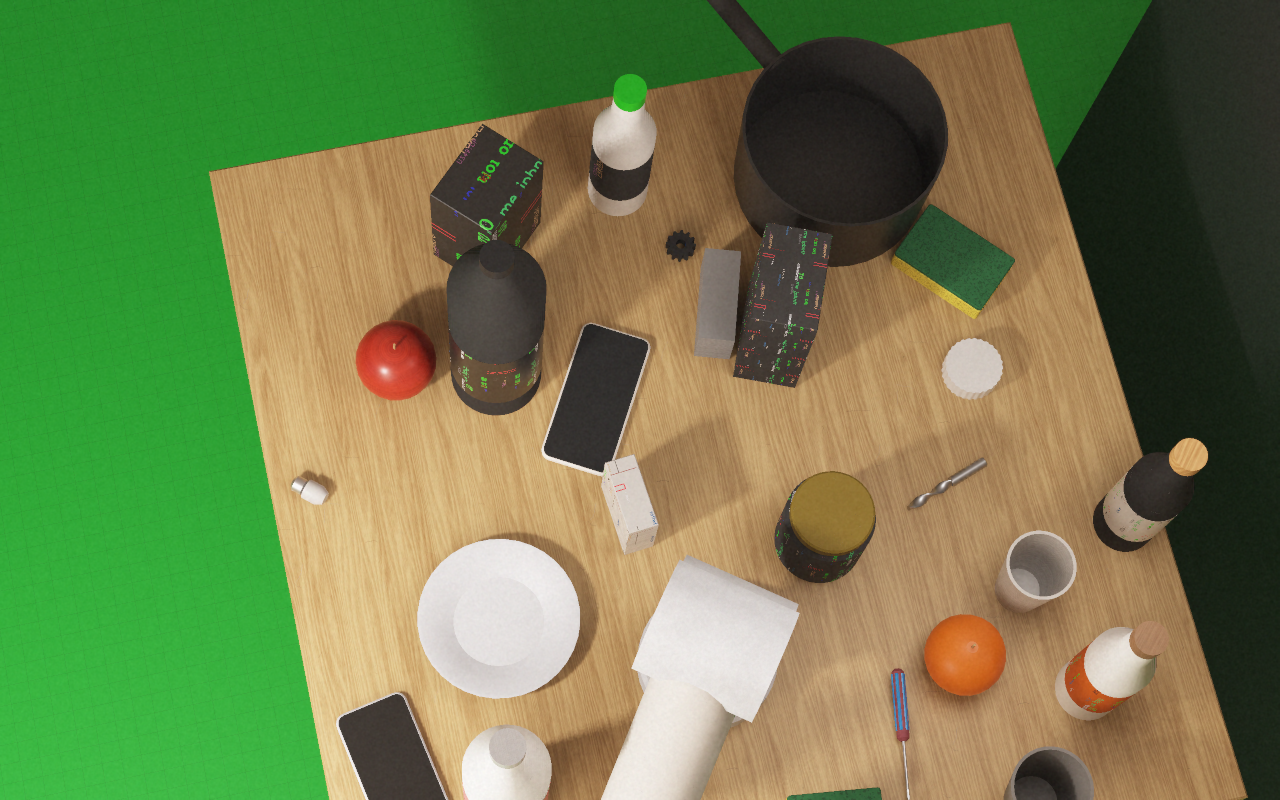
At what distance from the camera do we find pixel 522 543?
2.204 metres

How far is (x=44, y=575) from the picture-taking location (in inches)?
110.85

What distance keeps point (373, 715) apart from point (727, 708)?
0.413 metres

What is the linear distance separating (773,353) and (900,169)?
0.282 m

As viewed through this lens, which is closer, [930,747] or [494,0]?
[930,747]

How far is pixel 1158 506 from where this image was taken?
2.117 metres

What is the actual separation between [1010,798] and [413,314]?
734mm

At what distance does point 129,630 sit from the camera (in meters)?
2.801

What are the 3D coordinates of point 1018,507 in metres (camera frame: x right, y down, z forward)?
(0.367, 0.104, 2.265)

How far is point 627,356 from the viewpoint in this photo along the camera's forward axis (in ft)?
7.477

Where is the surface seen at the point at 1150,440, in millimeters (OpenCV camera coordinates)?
(605, 48, 2766)

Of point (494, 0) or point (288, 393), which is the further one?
point (494, 0)

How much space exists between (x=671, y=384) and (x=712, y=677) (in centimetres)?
47.2

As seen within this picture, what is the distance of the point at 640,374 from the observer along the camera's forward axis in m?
2.274

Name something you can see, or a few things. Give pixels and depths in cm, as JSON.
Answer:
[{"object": "jar", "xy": [825, 527], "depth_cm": 213.2}]

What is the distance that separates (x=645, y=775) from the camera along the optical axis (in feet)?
6.240

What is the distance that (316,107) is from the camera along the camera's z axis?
3.025 metres

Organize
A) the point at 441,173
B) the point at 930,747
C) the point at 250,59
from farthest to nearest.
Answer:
the point at 250,59, the point at 441,173, the point at 930,747
